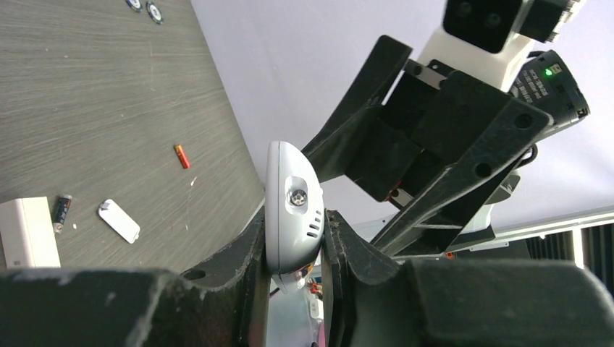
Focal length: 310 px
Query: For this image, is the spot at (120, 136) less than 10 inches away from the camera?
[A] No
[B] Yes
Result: A
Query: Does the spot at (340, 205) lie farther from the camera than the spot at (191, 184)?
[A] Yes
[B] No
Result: A
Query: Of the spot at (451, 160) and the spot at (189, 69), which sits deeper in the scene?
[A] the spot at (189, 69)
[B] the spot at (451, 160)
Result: A
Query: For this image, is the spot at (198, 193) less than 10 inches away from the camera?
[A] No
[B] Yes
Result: A
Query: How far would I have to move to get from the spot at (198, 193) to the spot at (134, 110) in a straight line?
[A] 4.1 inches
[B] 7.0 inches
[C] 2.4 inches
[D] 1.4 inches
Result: B
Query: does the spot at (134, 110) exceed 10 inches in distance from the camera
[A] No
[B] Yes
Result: B
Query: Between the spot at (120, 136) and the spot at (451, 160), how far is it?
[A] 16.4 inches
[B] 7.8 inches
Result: A
